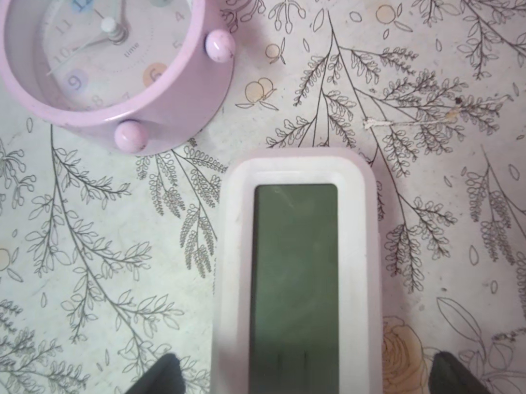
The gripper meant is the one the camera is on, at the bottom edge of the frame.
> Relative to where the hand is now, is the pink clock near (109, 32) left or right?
Confirmed: left.
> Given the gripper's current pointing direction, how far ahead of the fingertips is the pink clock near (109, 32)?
Still 76 millimeters.
